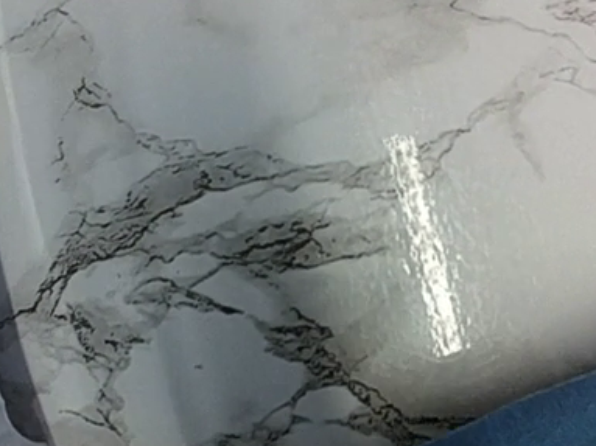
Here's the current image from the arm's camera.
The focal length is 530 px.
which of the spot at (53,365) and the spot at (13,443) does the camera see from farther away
The spot at (53,365) is the more distant one.
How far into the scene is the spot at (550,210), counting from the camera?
About 0.14 m.
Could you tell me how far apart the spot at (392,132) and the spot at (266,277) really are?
That's roughly 0.05 m.
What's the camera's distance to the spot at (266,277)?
Somewhere near 0.14 m.
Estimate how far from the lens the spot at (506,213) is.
The depth is 0.14 m.
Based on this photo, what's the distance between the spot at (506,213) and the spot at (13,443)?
Close to 0.15 m.
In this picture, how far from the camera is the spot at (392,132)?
That's 0.14 m.
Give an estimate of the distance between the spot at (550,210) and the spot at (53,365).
0.16 m
